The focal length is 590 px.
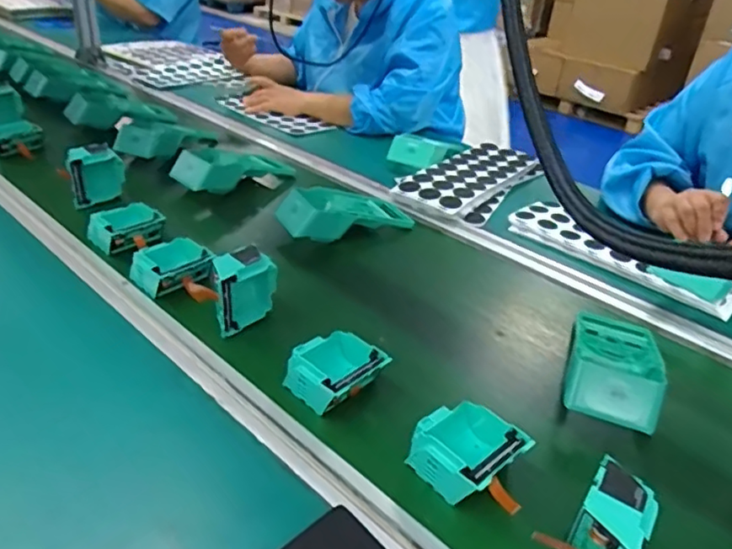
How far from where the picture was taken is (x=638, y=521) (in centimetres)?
37.4

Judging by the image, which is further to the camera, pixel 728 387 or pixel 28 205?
pixel 28 205

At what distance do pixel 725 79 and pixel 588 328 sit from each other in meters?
0.484

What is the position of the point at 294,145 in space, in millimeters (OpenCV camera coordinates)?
(-140, -252, 1144)

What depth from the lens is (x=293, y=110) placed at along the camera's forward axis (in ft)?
4.185

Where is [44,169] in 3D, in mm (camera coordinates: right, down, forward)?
(-588, -192, 1074)

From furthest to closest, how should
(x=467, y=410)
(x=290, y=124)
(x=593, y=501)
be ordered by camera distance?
(x=290, y=124), (x=467, y=410), (x=593, y=501)

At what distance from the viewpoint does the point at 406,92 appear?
1.139m

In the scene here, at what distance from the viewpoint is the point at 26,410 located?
88.0cm

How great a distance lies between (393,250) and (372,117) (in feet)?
1.451

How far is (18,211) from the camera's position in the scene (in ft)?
2.753

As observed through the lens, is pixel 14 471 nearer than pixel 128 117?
Yes

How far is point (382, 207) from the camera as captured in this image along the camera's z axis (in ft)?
2.842

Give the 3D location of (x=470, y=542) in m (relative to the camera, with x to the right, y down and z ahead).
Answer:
(0.079, 0.202, 0.442)

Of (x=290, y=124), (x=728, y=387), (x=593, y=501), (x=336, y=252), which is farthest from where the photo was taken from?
(x=290, y=124)

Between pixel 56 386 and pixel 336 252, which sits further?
pixel 56 386

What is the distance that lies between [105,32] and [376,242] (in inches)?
60.03

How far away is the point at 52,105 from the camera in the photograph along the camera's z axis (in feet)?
4.103

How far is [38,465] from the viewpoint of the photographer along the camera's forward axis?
2.923ft

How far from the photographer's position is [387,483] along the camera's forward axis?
482 mm

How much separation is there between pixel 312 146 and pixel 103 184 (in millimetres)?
421

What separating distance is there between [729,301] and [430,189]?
425mm

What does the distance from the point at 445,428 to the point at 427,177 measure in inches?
20.83
